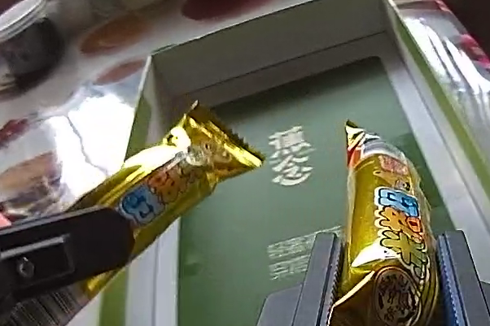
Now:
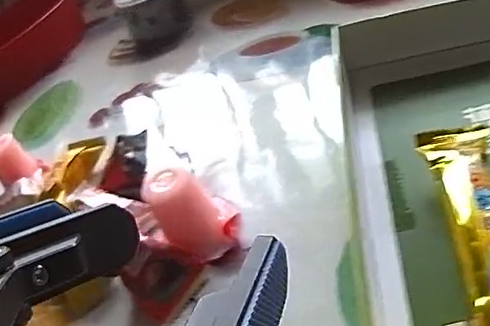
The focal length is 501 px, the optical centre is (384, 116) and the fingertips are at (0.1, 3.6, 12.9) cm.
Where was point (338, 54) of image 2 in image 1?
[146, 81]
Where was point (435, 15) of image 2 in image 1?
[266, 26]
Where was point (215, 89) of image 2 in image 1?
[68, 123]
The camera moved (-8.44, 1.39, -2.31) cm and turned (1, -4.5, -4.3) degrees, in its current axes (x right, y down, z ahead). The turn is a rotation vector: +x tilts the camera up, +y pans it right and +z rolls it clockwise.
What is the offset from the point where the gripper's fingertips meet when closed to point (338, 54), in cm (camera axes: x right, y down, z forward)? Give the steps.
In image 1: (146, 81)
Lens distortion: too large to triangulate
Depth by eye ≈ 29.0 cm
Right of the camera = (x − centre x) × depth / focal length = (338 − 384) × 29.0 / 501 = -2.7 cm
Down from the camera = (y − centre y) × depth / focal length = (54 − 116) × 29.0 / 501 = -3.6 cm
Offset = (right, down, depth) − fingertips = (-2.7, -3.6, 29.0) − (0.1, 3.6, 12.9) = (-2.8, -7.2, 16.1) cm
Is that point where the fingertips would close? no
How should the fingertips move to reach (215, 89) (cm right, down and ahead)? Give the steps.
In image 1: (68, 123)
Lens distortion: too large to triangulate
Depth by eye ≈ 35.8 cm
Right of the camera ≈ -12.6 cm
Down from the camera ≈ -2.1 cm
Offset = (right, down, depth) − fingertips = (-12.6, -2.1, 35.8) − (0.1, 3.6, 12.9) = (-12.7, -5.7, 22.9) cm
Is that point where the fingertips would close? no
